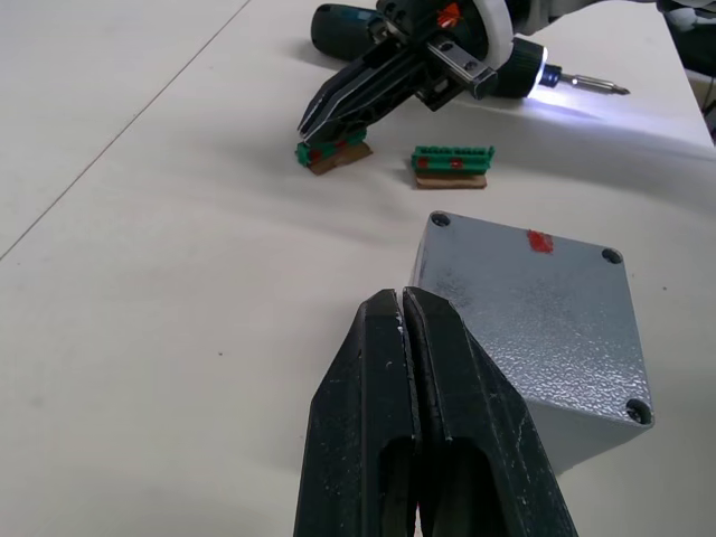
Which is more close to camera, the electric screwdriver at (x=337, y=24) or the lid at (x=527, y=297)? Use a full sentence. Comparing how far the electric screwdriver at (x=337, y=24) and the lid at (x=527, y=297) are from the camera, the nearer is the lid.
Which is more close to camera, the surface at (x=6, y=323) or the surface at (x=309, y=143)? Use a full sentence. Comparing how far the surface at (x=6, y=323) and the surface at (x=309, y=143) are from the camera, the nearer is the surface at (x=6, y=323).
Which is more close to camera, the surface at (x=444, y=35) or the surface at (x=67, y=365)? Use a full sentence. Comparing how far the surface at (x=444, y=35) and the surface at (x=67, y=365) are from the camera, the nearer is the surface at (x=67, y=365).
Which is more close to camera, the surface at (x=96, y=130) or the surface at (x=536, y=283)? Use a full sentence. Comparing how far the surface at (x=96, y=130) and the surface at (x=536, y=283) are from the camera, the nearer is the surface at (x=536, y=283).
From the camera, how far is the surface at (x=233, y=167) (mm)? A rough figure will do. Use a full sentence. The surface at (x=233, y=167) appears at a camera distance of 249 millimetres.
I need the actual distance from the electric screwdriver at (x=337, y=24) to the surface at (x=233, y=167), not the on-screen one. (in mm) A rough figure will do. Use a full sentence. As the crow flies, the electric screwdriver at (x=337, y=24) to the surface at (x=233, y=167) is 130 millimetres.
